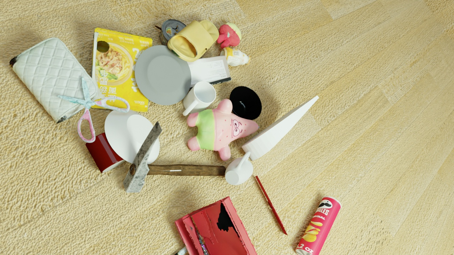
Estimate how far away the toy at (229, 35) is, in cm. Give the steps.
Opposite edges: (227, 22), (227, 46)
Physical size ≈ 8.9 cm
Size in the image = 46 - 22 = 24 px
Focal length ≈ 330 px
Distance from the camera = focal length × physical size / size in the image = 330 × 8.9 / 24 = 122.4 cm
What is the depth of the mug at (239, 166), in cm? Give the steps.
Opposite edges: (250, 151), (228, 183)
Physical size ≈ 11.4 cm
Size in the image = √((250 - 228)² + (183 - 151)²) = 39 px
Distance from the camera = focal length × physical size / size in the image = 330 × 11.4 / 39 = 96.5 cm
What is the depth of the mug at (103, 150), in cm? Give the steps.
Opposite edges: (95, 136), (116, 166)
Physical size ≈ 9.5 cm
Size in the image = √((116 - 95)² + (166 - 136)²) = 37 px
Distance from the camera = focal length × physical size / size in the image = 330 × 9.5 / 37 = 84.7 cm
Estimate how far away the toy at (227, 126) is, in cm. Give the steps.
Opposite edges: (231, 102), (188, 148)
Physical size ≈ 19.4 cm
Size in the image = √((231 - 188)² + (148 - 102)²) = 63 px
Distance from the camera = focal length × physical size / size in the image = 330 × 19.4 / 63 = 101.6 cm
